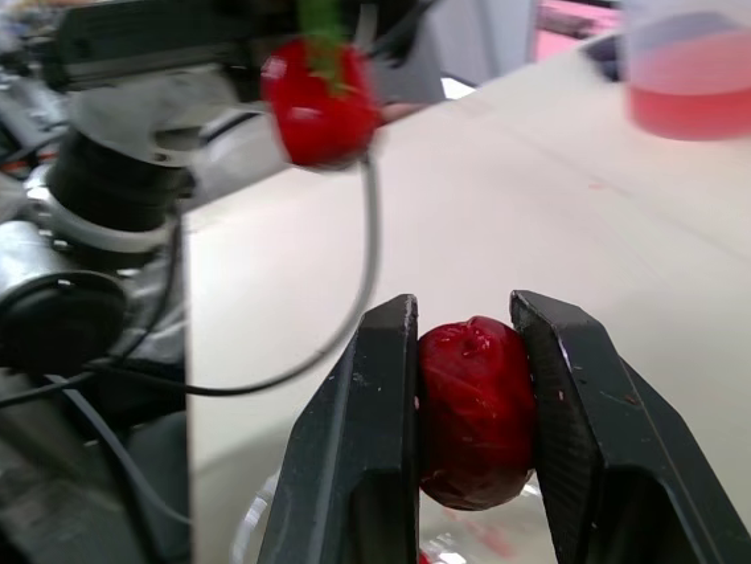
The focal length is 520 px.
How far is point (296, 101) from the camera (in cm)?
10.5
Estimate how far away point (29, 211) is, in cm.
24.6
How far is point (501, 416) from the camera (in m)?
0.074
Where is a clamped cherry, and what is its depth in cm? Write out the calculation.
Location: (476, 415)
Edge pixels: (476, 317), (476, 510)
Size in pixels = 510 - 317 = 193 px
Actual size ≈ 3.0 cm
Distance = focal length · actual size / size in pixels = 520 · 3.0 / 193 = 8.1 cm
